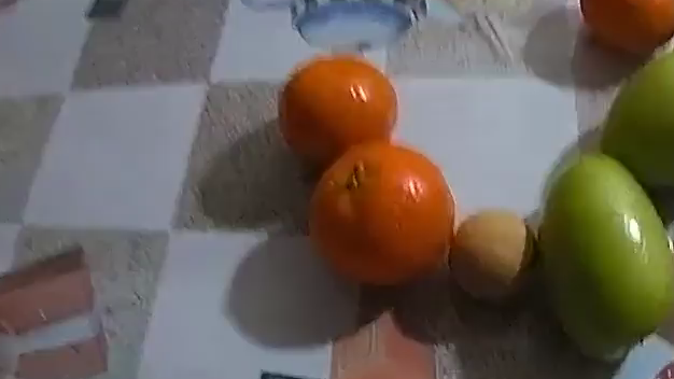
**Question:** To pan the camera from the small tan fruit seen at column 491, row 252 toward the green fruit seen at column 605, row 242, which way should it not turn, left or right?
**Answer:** left

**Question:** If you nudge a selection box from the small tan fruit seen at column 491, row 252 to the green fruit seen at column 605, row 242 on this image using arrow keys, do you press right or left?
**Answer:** right

